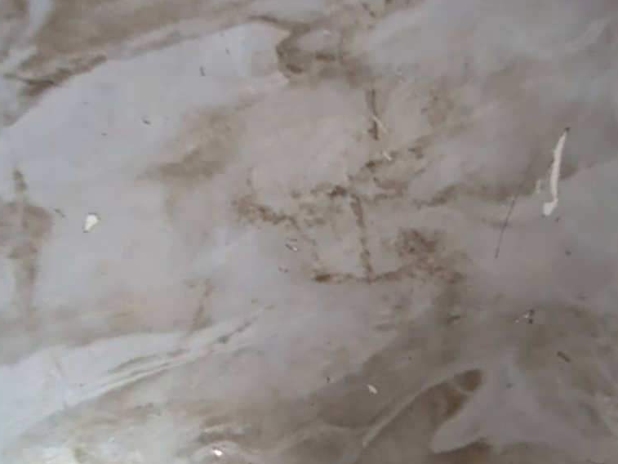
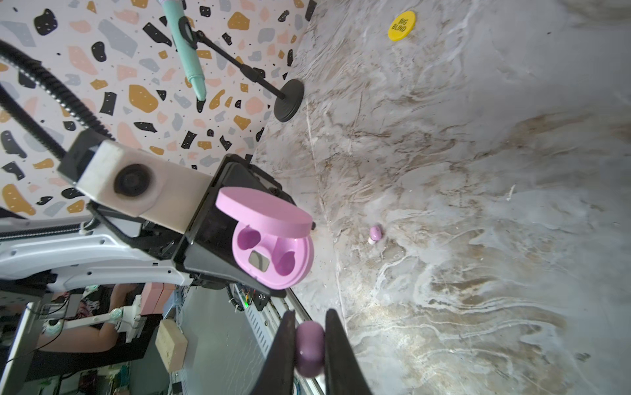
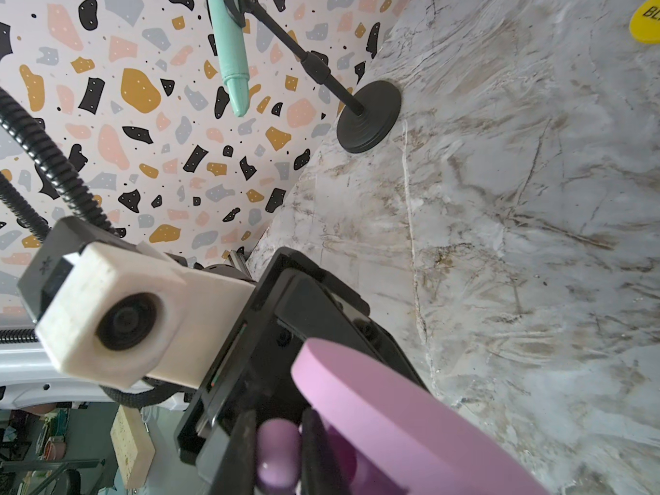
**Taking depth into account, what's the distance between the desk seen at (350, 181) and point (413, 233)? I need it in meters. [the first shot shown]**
0.019 m.

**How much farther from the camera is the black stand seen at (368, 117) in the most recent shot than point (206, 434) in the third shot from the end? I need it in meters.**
0.398 m.

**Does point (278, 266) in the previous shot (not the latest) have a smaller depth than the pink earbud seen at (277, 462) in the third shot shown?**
No.

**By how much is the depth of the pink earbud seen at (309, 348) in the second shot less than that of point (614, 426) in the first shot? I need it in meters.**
0.048 m.

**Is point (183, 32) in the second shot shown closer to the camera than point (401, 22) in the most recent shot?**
Yes.

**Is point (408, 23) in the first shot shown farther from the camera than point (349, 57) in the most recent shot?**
No.

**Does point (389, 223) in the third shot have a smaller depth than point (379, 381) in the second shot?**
No.

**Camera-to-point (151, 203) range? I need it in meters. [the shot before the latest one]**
0.137 m.

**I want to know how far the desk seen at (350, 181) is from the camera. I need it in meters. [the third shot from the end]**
0.133 m.

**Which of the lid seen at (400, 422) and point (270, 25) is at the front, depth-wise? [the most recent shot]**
The lid seen at (400, 422).

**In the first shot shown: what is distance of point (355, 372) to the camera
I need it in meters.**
0.129 m.

